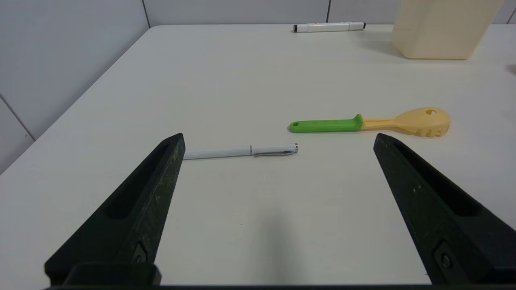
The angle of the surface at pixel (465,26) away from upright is 5°.
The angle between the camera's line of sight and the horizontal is 41°.
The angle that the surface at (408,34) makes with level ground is 89°.
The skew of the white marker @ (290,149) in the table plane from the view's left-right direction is 3°.
